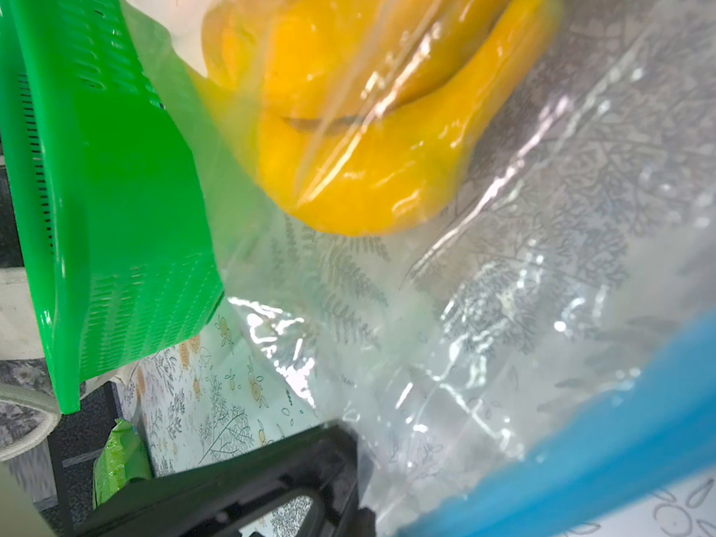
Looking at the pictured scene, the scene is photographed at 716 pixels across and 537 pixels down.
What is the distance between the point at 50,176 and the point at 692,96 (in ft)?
0.608

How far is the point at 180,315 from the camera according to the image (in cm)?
27.6

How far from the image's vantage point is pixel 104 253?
0.175 m

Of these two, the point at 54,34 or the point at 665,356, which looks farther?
the point at 54,34

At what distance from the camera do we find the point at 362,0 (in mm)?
95

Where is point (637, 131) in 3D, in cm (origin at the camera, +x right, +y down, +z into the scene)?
(6.7, -3.1, 9.2)

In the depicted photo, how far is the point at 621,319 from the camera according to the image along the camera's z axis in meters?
0.097

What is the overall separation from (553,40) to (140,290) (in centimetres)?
20.3

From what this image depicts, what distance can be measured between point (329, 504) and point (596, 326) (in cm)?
8.3

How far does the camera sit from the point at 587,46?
0.099 m

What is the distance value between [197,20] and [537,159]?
10.7 cm

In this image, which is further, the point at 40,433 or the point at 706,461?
the point at 40,433

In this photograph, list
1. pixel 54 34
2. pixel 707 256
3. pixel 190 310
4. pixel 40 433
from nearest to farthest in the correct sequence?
pixel 707 256 < pixel 54 34 < pixel 190 310 < pixel 40 433

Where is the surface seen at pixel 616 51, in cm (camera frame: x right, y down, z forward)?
(6.2, -4.9, 9.5)

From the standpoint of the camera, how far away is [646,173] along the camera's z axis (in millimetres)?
91

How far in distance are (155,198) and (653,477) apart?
0.198m

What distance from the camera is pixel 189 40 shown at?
0.449 feet

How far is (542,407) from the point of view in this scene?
11.5cm

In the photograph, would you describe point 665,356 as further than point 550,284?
No

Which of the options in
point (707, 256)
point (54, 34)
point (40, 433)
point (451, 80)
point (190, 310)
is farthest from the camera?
point (40, 433)

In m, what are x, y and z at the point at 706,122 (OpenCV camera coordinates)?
(0.076, -0.029, 0.082)

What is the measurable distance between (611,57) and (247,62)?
92 mm

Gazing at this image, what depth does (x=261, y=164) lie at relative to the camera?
12.3cm
